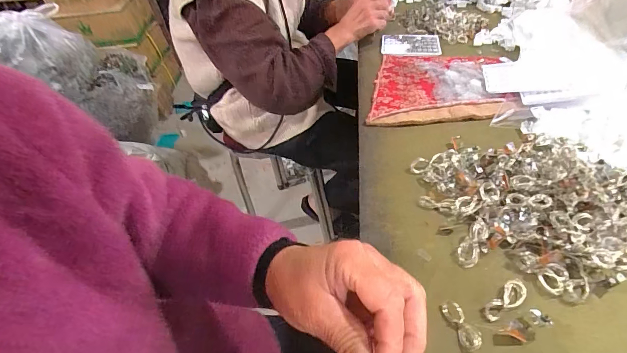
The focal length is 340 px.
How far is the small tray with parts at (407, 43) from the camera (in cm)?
77.0
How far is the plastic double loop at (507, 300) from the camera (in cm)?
34.1
